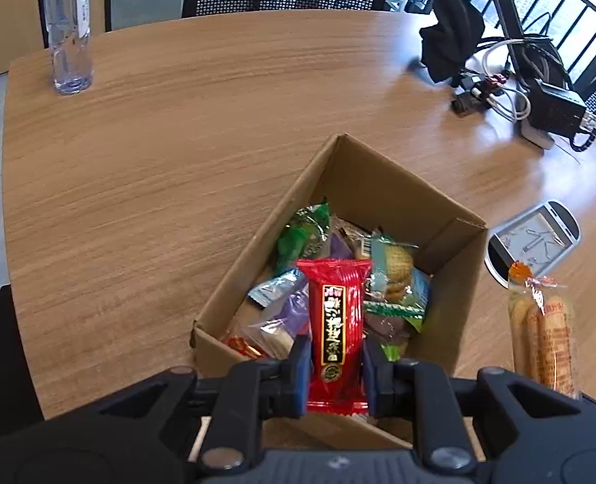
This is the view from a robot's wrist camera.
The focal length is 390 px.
**Question:** Tell me the distance between the camera and the surface at (x=483, y=122). Report lengths in cm. Round it.
**Answer:** approx. 59 centimeters

**Question:** Tell me the distance between the camera and the surface at (x=142, y=368). Report lengths in cm. Round it.
**Answer:** approx. 28 centimeters

**Question:** Tell me the distance between the camera and the surface at (x=429, y=207). Report lengths in cm. Round it.
**Answer:** approx. 32 centimeters

**Question:** Tell me the distance between the camera and the surface at (x=206, y=113). Report lengths in cm. Round it.
**Answer:** approx. 45 centimeters

